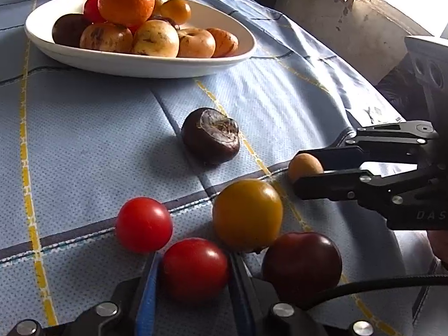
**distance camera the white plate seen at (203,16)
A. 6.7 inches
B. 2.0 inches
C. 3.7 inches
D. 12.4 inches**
D

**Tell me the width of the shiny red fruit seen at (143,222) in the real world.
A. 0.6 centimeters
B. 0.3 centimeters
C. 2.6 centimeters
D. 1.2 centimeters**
C

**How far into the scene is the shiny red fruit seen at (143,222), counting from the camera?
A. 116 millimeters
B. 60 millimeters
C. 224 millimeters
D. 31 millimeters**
A

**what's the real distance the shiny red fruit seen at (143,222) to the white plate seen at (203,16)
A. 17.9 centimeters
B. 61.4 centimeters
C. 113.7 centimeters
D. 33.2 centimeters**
D

